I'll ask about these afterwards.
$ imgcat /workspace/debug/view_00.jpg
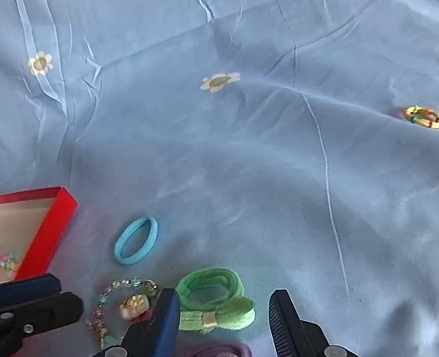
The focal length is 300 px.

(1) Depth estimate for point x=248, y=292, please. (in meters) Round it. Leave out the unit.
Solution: 0.15
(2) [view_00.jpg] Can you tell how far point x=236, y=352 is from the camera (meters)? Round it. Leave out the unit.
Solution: 0.13
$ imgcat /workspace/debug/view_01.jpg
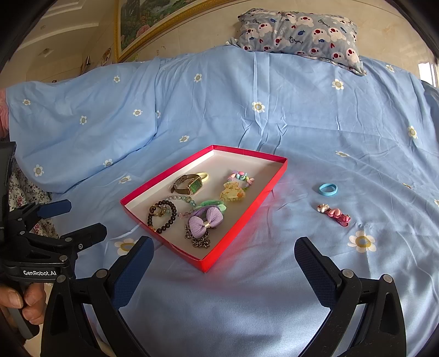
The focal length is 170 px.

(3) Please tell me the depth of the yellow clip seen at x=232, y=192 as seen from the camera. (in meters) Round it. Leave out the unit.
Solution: 0.27
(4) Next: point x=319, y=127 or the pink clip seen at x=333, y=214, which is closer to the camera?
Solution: pink clip seen at x=333, y=214
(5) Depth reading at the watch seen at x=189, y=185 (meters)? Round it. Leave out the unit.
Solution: 0.30
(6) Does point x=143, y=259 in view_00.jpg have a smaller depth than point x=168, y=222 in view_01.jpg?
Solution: Yes
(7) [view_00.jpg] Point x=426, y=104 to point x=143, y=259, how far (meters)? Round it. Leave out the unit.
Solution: 0.25
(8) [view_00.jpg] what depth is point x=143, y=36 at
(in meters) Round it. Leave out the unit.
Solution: 0.39
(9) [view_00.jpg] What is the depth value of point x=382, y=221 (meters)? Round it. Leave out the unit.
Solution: 0.14
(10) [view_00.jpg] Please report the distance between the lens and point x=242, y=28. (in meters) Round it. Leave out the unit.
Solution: 0.34
